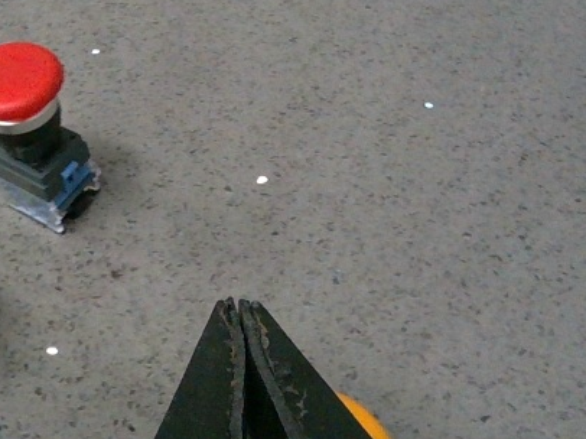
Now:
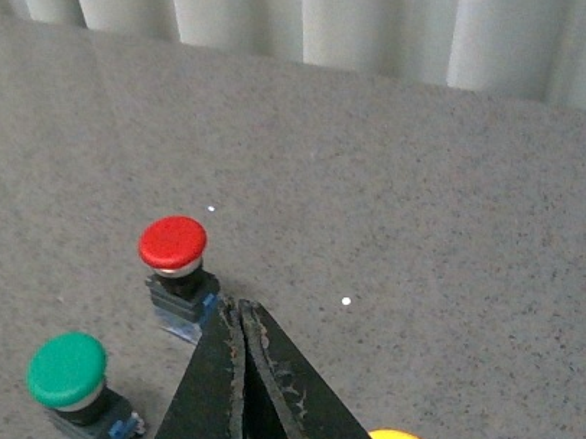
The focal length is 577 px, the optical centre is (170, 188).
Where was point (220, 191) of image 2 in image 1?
[110, 30]
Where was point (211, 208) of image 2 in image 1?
[96, 51]
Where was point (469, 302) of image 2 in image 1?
[418, 187]
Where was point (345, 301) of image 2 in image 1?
[260, 179]
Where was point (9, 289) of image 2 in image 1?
out of view
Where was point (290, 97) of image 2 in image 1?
out of view
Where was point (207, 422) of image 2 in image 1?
on the gripper
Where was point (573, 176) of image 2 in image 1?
[552, 38]
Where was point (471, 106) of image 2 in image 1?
out of view
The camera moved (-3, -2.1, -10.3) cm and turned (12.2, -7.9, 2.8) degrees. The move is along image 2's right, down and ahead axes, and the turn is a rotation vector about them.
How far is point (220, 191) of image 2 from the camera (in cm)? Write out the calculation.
Match in image 1: (110, 30)
Lens distortion: small
Corrected for the turn = (110, 30) rotated by (-12.2, 7.9, -2.8) degrees = (186, 158)
Parallax in x = 186 - 220 = -34 px
Pixels from centre = 186 - 170 = 16 px
Depth = (focal length * move right - pixels from centre * move ahead) / parallax = (577 * (-3) - 16 * (-10.3)) / (-34) = (-1731 - (-164.8)) / (-34) = -1566.2 / (-34) = 46.1 cm
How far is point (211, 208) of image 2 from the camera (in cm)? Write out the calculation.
Match in image 1: (96, 51)
Lens distortion: small
Corrected for the turn = (96, 51) rotated by (-12.2, 7.9, -2.8) degrees = (174, 179)
Parallax in x = 174 - 211 = -37 px
Pixels from centre = 174 - 170 = 4 px
Depth = (focal length * move right - pixels from centre * move ahead) / parallax = (577 * (-3) - 4 * (-10.3)) / (-37) = (-1731 - (-41.2)) / (-37) = -1689.8 / (-37) = 45.7 cm
